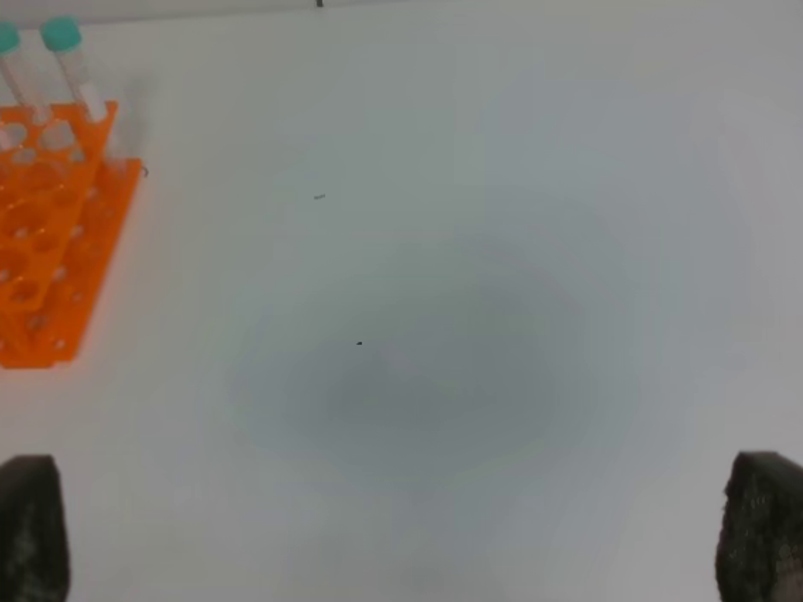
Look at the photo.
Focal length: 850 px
the rack at (10, 264) depth value (mm):
469
hand lateral shift for the rack at (10, 264) (mm):
194 left
